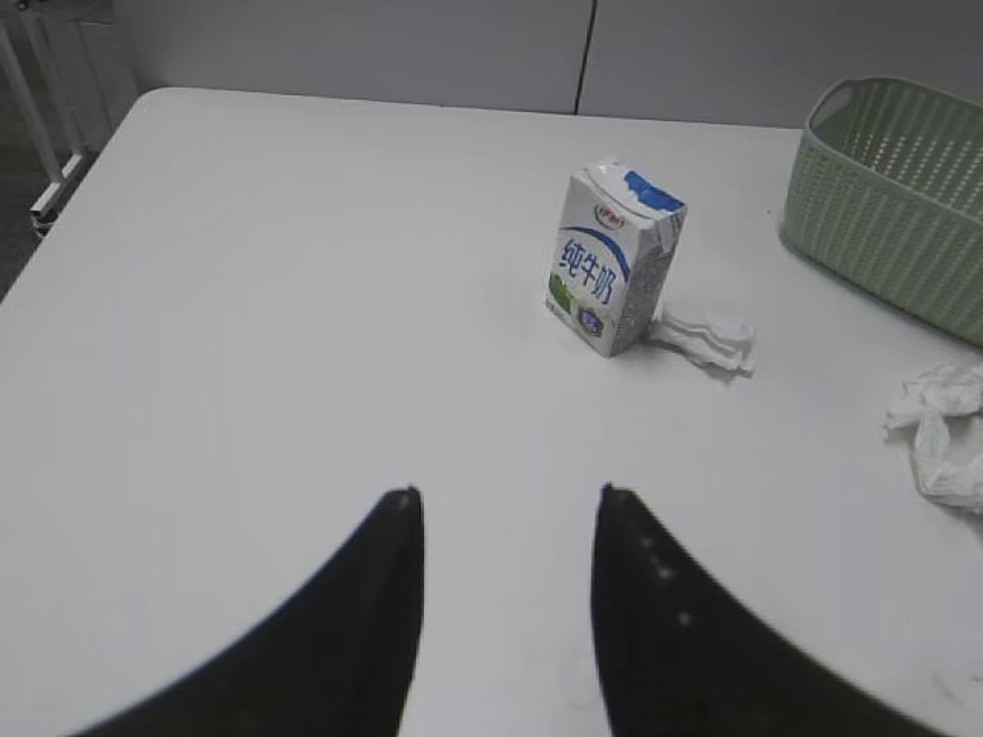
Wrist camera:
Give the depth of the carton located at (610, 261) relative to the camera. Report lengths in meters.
Around 0.446 m.

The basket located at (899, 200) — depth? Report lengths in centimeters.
Around 49.1 cm.

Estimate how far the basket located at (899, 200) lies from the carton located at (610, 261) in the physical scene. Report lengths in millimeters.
That's roughly 203 mm.

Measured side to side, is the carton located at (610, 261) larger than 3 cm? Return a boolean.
true

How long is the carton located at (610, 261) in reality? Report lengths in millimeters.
It's about 112 mm long.

